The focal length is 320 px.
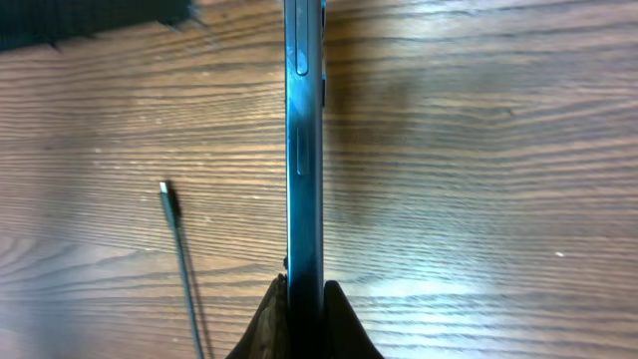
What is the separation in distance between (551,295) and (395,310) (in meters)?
0.078

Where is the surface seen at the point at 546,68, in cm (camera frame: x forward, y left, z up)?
(13.1, -9.4, 4.5)

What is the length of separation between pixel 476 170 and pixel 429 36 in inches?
2.54

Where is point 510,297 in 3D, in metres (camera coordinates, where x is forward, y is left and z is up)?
(0.163, -0.099, -0.061)

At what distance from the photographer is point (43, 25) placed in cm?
21.3

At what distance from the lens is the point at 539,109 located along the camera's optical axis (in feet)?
0.447

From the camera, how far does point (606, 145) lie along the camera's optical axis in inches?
5.21

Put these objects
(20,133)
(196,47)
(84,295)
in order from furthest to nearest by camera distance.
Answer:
(84,295) → (20,133) → (196,47)

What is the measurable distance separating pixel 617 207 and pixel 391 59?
117 mm

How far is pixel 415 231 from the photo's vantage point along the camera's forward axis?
0.170 metres

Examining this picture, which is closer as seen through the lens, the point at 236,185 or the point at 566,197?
the point at 566,197

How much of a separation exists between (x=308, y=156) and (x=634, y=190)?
149mm

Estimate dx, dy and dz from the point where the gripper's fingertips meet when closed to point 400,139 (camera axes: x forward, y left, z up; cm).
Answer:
(6.4, -4.1, 5.4)

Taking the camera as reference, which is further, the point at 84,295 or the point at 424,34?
the point at 84,295

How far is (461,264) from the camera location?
0.547ft

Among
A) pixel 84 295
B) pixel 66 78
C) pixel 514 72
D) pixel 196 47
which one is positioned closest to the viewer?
pixel 514 72

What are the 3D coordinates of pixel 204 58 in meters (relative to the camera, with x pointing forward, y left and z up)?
(0.181, 0.062, 0.067)

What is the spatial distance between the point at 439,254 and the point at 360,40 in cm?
11.5

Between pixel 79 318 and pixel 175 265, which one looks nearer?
pixel 175 265

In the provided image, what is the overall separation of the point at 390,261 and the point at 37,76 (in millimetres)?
272

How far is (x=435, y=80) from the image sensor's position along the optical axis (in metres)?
0.146

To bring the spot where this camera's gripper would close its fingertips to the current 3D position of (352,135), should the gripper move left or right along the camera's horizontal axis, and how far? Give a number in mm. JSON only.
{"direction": "right", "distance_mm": 19}

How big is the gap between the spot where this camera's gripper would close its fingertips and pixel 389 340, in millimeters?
127

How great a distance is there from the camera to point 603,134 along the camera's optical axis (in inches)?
5.18

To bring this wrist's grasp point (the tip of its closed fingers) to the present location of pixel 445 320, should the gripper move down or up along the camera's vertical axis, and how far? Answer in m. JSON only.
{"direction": "down", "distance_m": 0.045}

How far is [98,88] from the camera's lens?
0.213m

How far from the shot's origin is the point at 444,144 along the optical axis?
15.3cm
